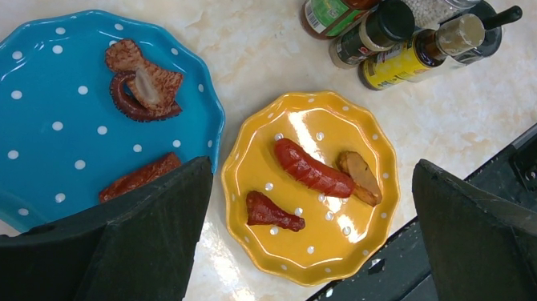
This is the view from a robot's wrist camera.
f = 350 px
Toward which side of the frame must the blue plate at (54, 143) be moved to get to the yellow plate at (320, 254)? Say left or right.
Right

From what you can see on screen, is the yellow plate at (320, 254) up or down from the blue plate at (54, 143)?
Down

Would the gripper's fingertips pass the yellow plate at (320, 254) on a forward move of 100 millimetres? Answer yes or no.
Yes

